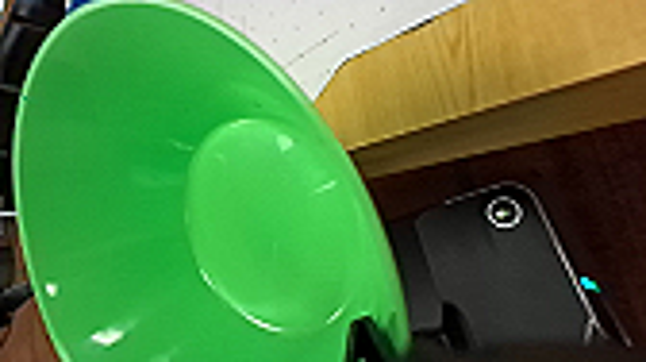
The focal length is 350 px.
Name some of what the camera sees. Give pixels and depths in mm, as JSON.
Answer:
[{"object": "bright green round plastic bowl", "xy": [194, 194], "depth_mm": 188}]

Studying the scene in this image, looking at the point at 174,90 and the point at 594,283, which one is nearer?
the point at 174,90

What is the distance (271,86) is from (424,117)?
0.391 ft

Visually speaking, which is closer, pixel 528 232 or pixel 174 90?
pixel 174 90

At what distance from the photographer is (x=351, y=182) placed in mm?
97

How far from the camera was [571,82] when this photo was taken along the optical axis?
0.167 metres

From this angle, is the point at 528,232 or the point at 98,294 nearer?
the point at 98,294

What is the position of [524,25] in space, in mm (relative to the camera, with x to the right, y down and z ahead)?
(106, -82, 182)

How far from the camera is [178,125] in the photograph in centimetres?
17.0

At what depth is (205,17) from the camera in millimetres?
107

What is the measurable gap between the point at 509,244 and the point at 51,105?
0.657m

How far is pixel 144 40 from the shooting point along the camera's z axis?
0.425 ft

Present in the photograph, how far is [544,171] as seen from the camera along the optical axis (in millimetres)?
838

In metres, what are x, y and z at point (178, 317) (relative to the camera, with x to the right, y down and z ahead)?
(-0.077, 0.074, 0.186)

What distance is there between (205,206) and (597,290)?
2.217 feet

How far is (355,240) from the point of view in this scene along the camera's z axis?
14.2 cm

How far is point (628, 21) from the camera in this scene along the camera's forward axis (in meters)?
0.155

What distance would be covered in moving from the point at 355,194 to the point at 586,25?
0.514 ft
